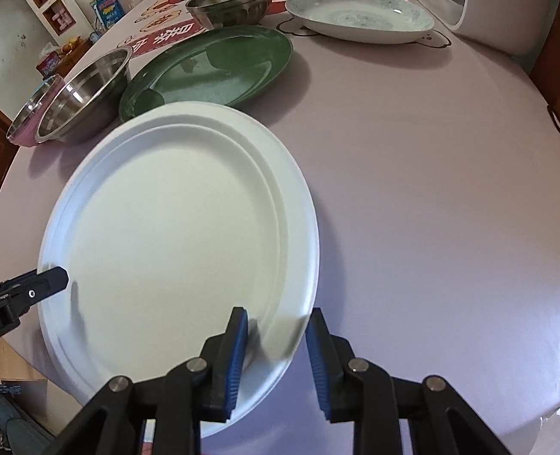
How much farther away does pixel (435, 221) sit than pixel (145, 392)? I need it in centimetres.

7.8

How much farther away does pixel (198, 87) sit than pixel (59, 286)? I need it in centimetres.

7.1

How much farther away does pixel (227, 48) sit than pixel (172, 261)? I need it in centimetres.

8.7

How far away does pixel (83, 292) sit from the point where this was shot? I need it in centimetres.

15.0

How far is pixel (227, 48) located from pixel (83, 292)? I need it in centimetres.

27.3

